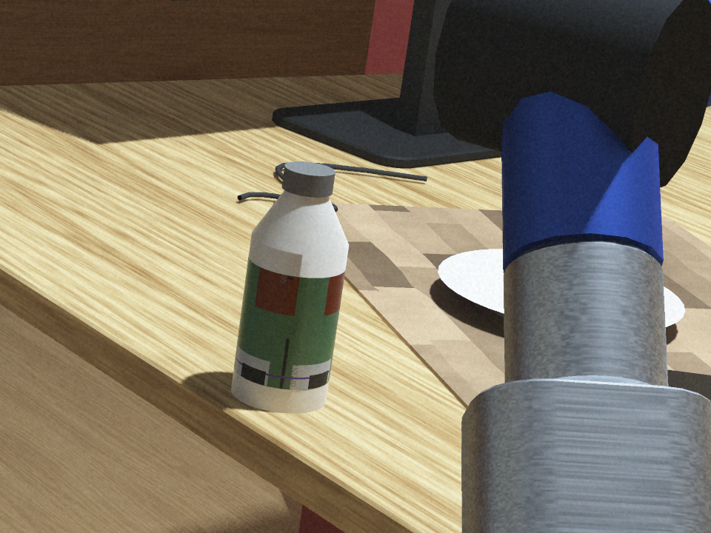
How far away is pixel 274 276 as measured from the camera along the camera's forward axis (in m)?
1.261

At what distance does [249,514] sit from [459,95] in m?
2.752

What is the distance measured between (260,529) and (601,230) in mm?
2742

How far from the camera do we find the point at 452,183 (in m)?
1.848

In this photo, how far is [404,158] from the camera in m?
1.871

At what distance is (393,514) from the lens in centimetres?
116.5

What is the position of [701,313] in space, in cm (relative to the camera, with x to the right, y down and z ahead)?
(25.2, 3.4, 158.3)

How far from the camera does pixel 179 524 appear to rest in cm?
332.9

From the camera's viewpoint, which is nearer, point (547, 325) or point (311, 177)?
point (547, 325)

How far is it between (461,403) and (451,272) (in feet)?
0.717

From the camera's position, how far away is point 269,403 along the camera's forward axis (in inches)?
50.49

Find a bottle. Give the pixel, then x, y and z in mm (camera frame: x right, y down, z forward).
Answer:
(292, 297), at (-37, 18, 1262)

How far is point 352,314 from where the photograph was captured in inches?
58.16

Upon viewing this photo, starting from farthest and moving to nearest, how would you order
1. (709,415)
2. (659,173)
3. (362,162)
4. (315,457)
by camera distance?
(362,162)
(315,457)
(659,173)
(709,415)

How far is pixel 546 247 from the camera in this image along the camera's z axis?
0.652m

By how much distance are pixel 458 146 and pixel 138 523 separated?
59.95 inches

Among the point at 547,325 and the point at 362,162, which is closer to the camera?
the point at 547,325

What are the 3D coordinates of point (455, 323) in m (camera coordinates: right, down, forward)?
(0.068, 0.039, 1.480)
